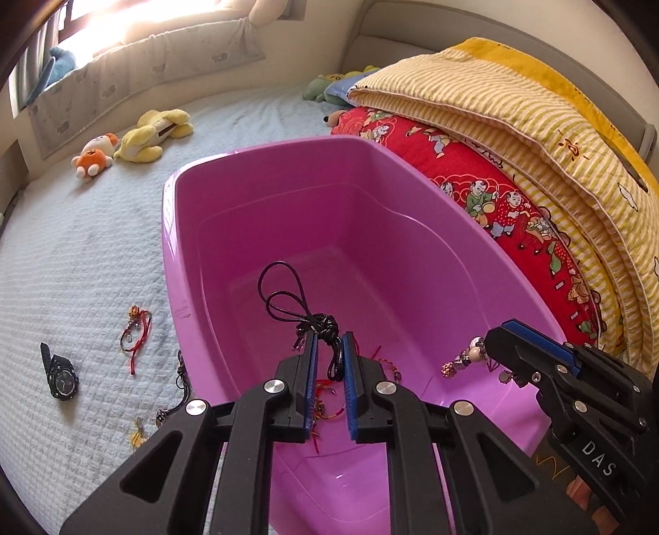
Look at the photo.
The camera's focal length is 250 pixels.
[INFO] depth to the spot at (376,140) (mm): 375
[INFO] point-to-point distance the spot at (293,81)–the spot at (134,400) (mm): 1441
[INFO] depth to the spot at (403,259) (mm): 309
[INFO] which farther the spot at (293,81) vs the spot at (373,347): spot at (293,81)
